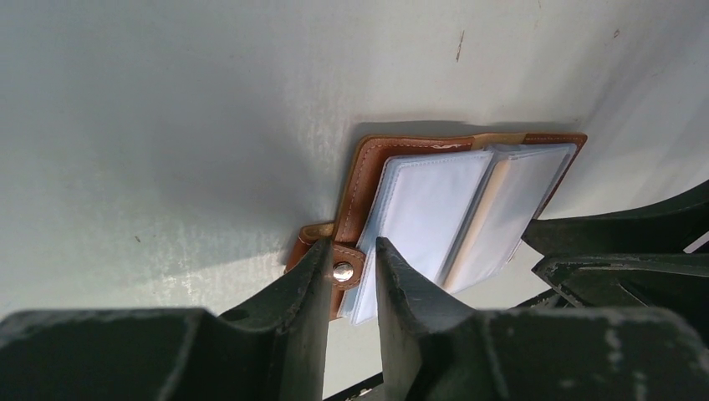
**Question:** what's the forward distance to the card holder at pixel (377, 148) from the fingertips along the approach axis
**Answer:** Roughly 2.0 cm.

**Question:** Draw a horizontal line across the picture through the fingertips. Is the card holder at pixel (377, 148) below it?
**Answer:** No.

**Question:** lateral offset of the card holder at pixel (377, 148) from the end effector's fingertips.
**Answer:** For the card holder at pixel (377, 148): 1.0 cm to the right.

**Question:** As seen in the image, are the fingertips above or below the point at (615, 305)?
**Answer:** In the image, the fingertips are above the point at (615, 305).

